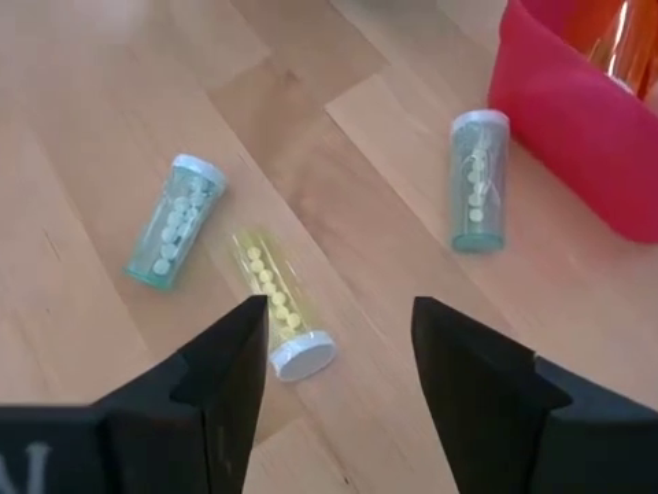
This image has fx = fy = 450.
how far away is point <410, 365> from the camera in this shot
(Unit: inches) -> 7.6 in
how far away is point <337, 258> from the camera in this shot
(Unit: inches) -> 8.3 in
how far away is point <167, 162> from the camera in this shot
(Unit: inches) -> 9.2 in
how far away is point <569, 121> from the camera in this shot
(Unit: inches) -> 7.6 in
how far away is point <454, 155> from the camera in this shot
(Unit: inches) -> 8.7 in
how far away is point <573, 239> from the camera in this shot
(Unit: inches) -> 8.4 in
